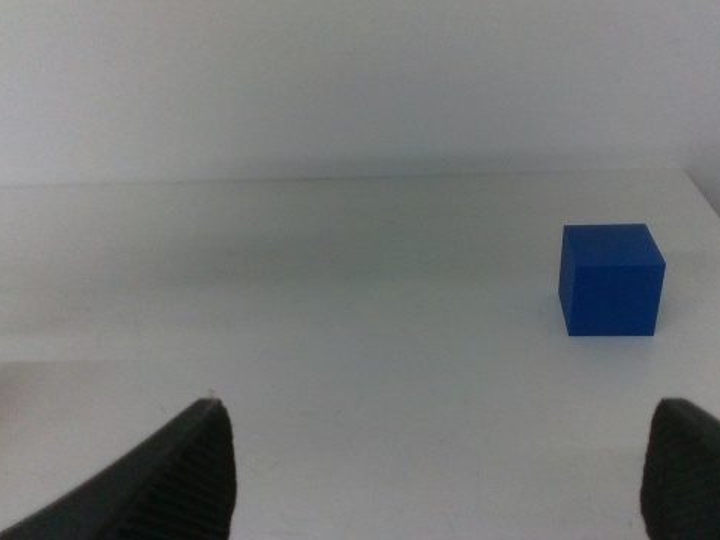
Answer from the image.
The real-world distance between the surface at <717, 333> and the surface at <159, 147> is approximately 0.505 m.
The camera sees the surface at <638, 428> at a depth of 0.341 m.
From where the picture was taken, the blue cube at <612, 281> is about 0.383 m away.
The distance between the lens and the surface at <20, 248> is 0.559 m.
